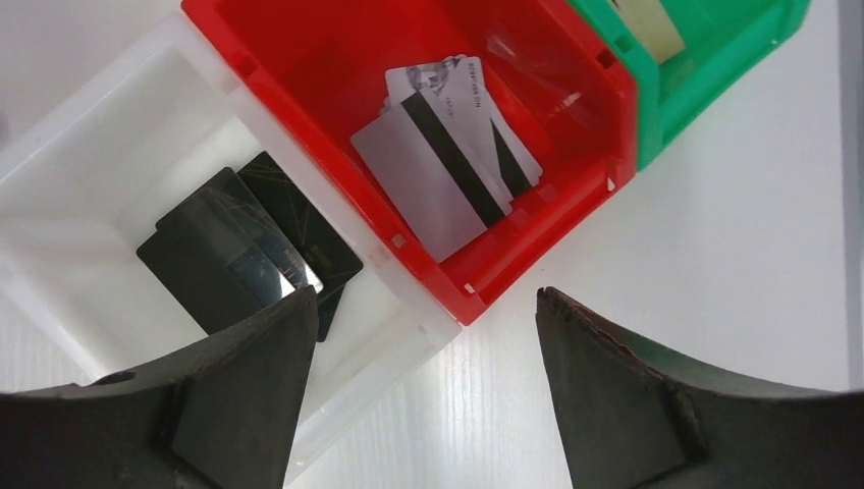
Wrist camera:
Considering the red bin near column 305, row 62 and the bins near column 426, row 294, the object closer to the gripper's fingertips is the bins.
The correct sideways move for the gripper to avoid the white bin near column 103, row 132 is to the right.
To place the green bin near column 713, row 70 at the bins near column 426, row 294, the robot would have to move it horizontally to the left in the image.
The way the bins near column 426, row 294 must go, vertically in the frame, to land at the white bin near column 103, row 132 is up.
